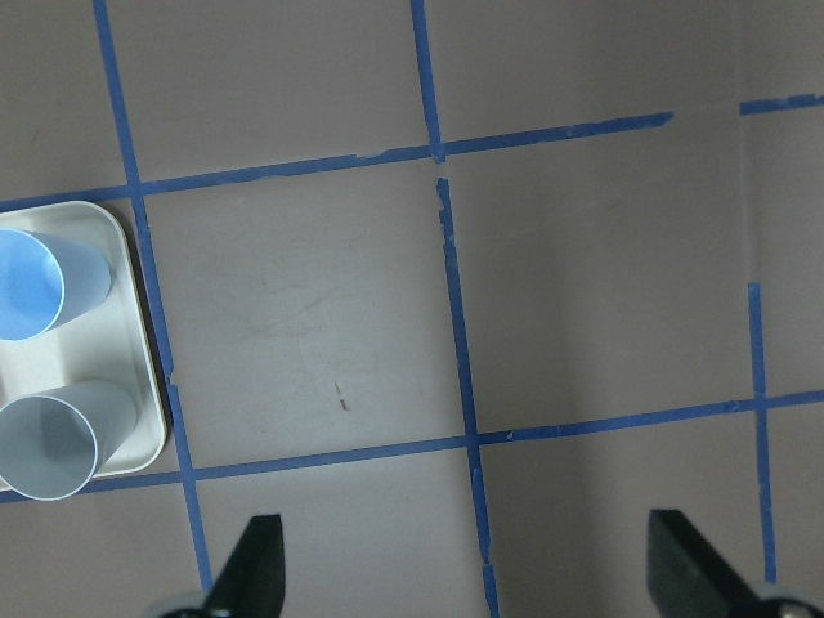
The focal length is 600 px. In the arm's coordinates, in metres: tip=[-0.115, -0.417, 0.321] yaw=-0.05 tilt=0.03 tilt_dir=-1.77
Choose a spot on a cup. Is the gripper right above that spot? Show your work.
Cup: pixel (61, 431)
Going straight down, the gripper lands at: (432, 327)
Error right in the picture ≈ -0.293 m
Error up in the picture ≈ -0.076 m
Picture right, in the arm's axes = (cos(yaw), sin(yaw)) = (cos(-0.05), sin(-0.05)) = (0.999, -0.050)
Picture up, in the arm's axes = (-sin(yaw), cos(yaw)) = (0.050, 0.999)
Move = error right × picture right + error up × picture up = -0.293 × (0.999, -0.050) + (-0.076) × (0.050, 0.999) = (-0.297, -0.061) m
Target = tip + move = (-0.115, -0.417) + (-0.297, -0.061) = (-0.412, -0.478) m
Length of the move = √((-0.297)² + (-0.061)²) = 0.303 m
Lined up (within 0.02 m)? 0.303 ≥ 0.02, so no
